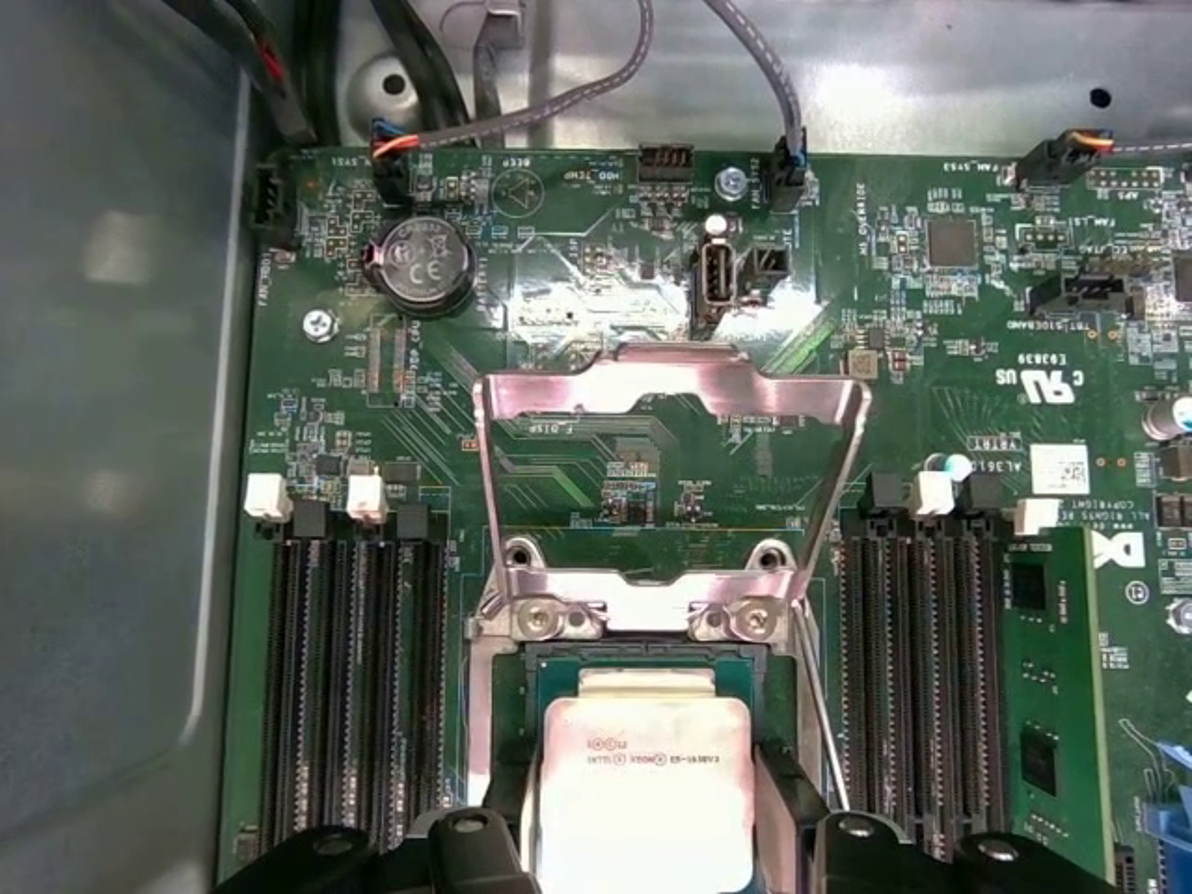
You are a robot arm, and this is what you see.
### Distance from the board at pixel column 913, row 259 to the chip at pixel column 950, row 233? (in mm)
Around 11 millimetres

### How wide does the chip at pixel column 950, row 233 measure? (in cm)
Around 1.1 centimetres

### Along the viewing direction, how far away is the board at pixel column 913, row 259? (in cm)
Around 17.2 centimetres

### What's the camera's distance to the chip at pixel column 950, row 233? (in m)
Around 0.172 metres

